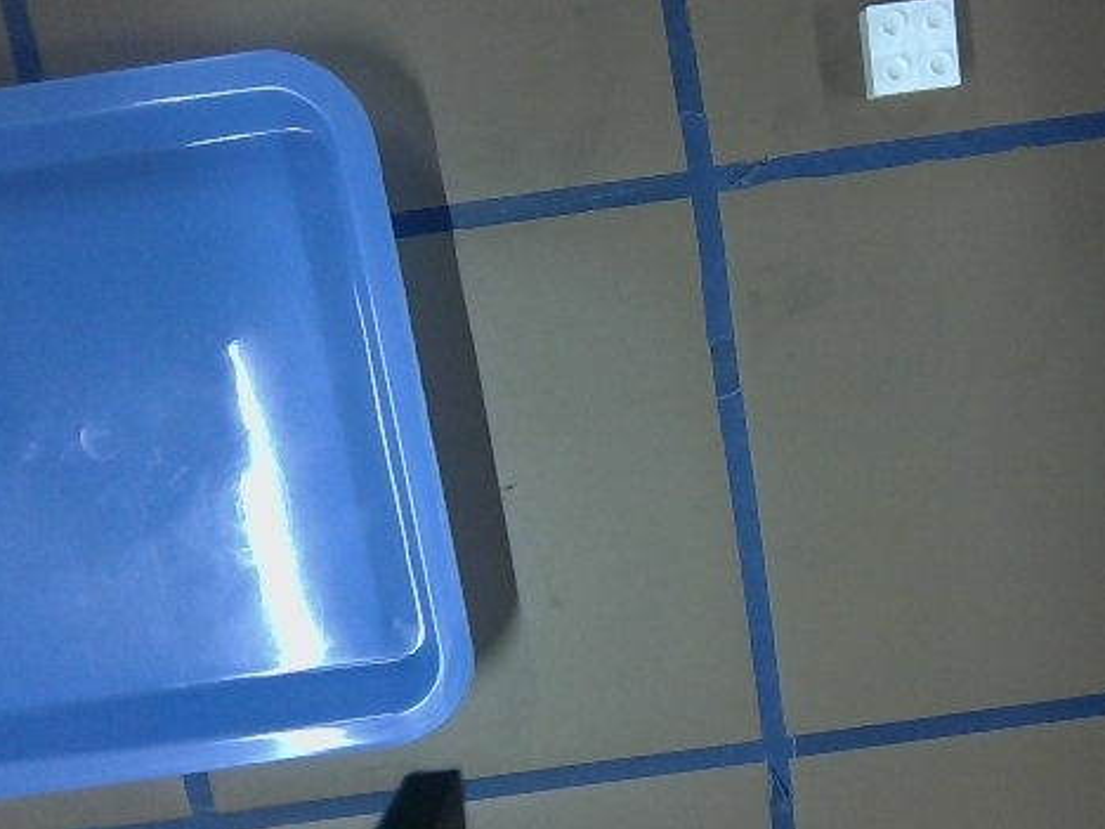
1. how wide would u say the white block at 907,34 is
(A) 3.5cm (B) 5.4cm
(A)
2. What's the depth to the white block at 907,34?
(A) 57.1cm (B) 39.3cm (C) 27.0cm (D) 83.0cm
(B)
